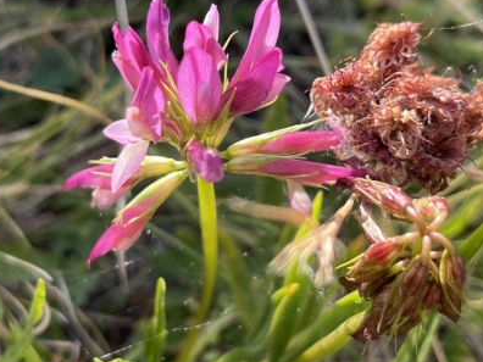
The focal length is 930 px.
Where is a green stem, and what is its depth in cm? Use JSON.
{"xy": [207, 266], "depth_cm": 17.4}
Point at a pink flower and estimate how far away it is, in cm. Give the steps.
Pixel: (292, 170)
Opposite edges: (227, 163), (361, 174)
Size in the image = sqrt((361 - 227)^2 + (174 - 163)^2) = 134 px
True size ≈ 2.1 cm
Depth = focal length * true size / size in the image = 930 * 2.1 / 134 = 14.6 cm
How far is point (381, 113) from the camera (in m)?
0.14
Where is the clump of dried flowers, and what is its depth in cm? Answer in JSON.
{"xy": [437, 113], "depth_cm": 13.8}
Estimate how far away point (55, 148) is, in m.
0.26
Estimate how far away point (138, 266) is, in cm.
24.8
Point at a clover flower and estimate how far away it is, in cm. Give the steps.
Pixel: (196, 117)
Opposite edges: (67, 187), (281, 67)
Size in the image = sqrt((281 - 67)^2 + (187 - 67)^2) = 245 px
True size ≈ 3.7 cm
Depth = focal length * true size / size in the image = 930 * 3.7 / 245 = 14.0 cm
